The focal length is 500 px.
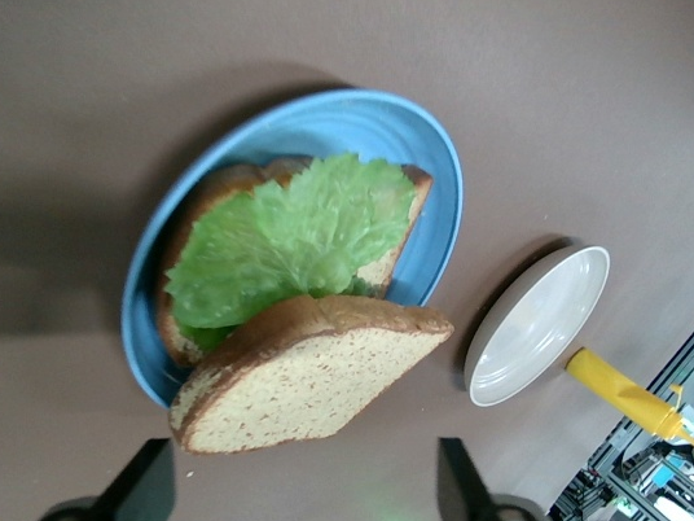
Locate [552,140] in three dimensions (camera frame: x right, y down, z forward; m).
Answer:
(0.151, -0.089, 0.372)

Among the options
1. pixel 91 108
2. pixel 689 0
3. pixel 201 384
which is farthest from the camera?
pixel 689 0

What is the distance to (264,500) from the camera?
0.412 m

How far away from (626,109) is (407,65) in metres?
0.255

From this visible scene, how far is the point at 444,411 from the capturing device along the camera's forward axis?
542 mm

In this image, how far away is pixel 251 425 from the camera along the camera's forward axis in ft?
0.793

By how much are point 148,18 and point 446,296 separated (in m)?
0.297

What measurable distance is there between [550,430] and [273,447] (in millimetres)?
709

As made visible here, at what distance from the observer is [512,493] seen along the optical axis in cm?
102.5

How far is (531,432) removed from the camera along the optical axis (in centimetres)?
83.3

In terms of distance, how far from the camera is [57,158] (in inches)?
7.10

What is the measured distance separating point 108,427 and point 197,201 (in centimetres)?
15.3

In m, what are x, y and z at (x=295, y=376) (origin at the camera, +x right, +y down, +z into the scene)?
(-0.023, 0.053, 0.227)

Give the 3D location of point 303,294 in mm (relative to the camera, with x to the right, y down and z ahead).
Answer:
(-19, 15, 217)

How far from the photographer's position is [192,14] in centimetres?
18.2

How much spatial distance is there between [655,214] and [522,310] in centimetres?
24.0

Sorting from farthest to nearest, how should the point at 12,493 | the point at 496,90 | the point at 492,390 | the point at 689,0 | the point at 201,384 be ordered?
the point at 492,390, the point at 689,0, the point at 496,90, the point at 12,493, the point at 201,384

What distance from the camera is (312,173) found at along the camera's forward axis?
0.649ft

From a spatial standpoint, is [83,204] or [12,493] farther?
[12,493]

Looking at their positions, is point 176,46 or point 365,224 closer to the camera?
point 176,46

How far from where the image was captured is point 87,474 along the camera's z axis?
0.275 m

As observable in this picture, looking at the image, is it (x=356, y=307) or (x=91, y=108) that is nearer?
(x=91, y=108)

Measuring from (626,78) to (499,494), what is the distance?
820 millimetres
